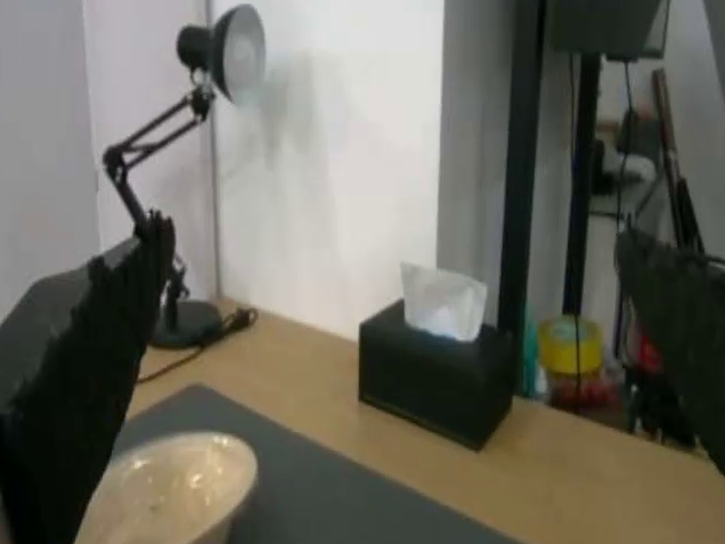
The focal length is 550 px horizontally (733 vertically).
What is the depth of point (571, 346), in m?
1.022
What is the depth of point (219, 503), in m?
0.572
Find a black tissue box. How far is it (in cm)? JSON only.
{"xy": [446, 384], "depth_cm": 74.8}
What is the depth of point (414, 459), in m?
0.719
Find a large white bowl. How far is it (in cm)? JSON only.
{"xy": [168, 498], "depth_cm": 58.8}
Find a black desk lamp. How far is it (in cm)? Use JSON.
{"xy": [225, 54], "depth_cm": 85.9}
